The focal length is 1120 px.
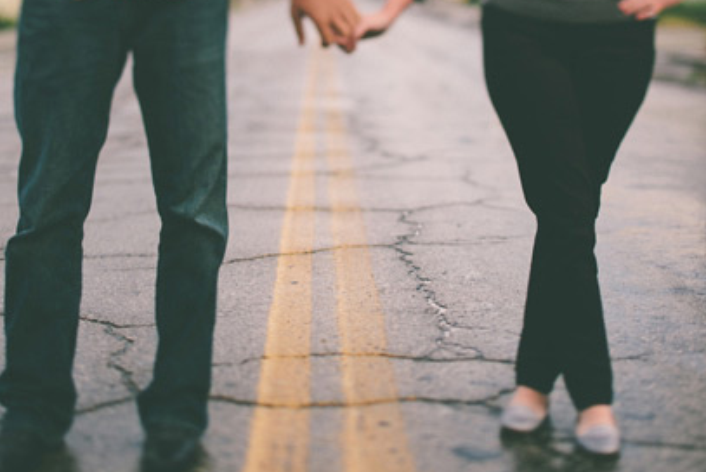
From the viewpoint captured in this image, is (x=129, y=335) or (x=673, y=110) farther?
(x=673, y=110)

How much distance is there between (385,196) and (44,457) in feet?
12.6

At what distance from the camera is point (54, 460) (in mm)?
2872

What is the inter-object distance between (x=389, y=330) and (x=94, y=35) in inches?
67.1

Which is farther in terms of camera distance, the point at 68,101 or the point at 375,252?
the point at 375,252

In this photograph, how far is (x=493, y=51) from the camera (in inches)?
112

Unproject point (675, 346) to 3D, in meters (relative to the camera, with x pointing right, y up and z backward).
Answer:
(1.10, -0.37, -3.84)

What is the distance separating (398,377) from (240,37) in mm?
25085

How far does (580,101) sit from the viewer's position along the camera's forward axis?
2.86m

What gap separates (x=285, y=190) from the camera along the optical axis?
6765 mm

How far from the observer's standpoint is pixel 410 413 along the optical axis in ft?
10.4

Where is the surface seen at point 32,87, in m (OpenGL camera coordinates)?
(-0.77, 0.36, -2.67)

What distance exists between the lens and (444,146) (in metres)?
8.63

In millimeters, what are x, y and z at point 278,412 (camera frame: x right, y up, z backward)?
(-212, -499, -3191)

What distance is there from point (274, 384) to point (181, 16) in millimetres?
1233

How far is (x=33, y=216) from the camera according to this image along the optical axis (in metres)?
2.77

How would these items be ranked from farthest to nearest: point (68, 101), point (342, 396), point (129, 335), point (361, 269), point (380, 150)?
1. point (380, 150)
2. point (361, 269)
3. point (129, 335)
4. point (342, 396)
5. point (68, 101)

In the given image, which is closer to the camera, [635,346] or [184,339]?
[184,339]

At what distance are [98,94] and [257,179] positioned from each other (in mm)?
4421

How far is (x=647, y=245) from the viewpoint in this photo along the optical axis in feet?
17.6

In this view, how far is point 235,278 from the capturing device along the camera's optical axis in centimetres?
473

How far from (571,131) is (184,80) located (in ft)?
3.19

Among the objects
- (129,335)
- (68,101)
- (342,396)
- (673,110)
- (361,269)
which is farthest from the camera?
(673,110)
